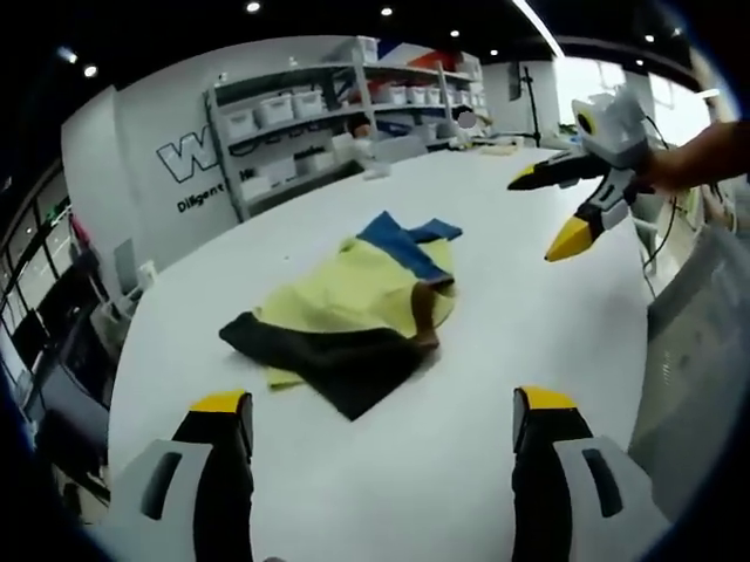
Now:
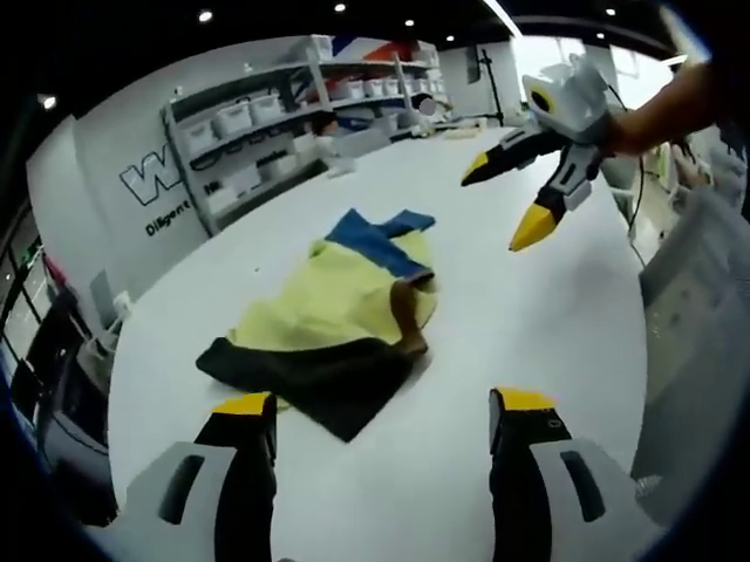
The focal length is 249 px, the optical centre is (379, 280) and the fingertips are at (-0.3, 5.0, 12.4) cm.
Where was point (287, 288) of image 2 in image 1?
[315, 277]
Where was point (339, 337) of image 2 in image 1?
[360, 324]
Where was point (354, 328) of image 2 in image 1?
[375, 319]
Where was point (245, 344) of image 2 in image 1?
[270, 321]
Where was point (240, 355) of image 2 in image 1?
[264, 330]
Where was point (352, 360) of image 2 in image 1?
[368, 347]
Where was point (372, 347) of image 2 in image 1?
[388, 337]
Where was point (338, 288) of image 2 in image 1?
[363, 283]
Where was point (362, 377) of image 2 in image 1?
[376, 364]
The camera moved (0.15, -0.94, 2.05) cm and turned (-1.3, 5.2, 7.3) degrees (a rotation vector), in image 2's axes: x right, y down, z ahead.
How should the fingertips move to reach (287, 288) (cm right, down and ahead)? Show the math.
Same point in image 1: (315, 277)
Lens distortion: small
With the camera's turn undone = (315, 277) rotated by (1.3, -5.2, -7.3) degrees = (290, 281)
Disparity in y = 281 - 288 = -7 px, too small to triangulate
Estimated depth ≈ 34.8 cm
Right of the camera ≈ -13.5 cm
Down from the camera ≈ 1.2 cm
Offset = (right, down, depth) - fingertips = (-13.5, 1.2, 34.8) - (-0.3, 5.0, 12.4) = (-13.2, -3.8, 22.4) cm
Is that point where the fingertips would close? no
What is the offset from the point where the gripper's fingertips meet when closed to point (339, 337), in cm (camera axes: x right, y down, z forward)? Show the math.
Same point in image 1: (360, 324)
Lens distortion: small
With the camera's turn undone = (360, 324) rotated by (1.3, -5.2, -7.3) degrees = (343, 322)
Disparity in y = 322 - 337 = -15 px
Pixels from centre = 322 - 280 = 42 px
Depth = (focal length · move down - pixels from centre · move ahead) / disparity = (249 · (-0.94) - 42 · 2.05) / (-15) = (-234.06 - 86.1) / (-15) = -320.16 / (-15) = 21.3 cm
Right of the camera ≈ -3.6 cm
Down from the camera ≈ 5.1 cm
Offset = (right, down, depth) - fingertips = (-3.6, 5.1, 21.3) - (-0.3, 5.0, 12.4) = (-3.3, 0.1, 8.9) cm
Is that point where the fingertips would close? no
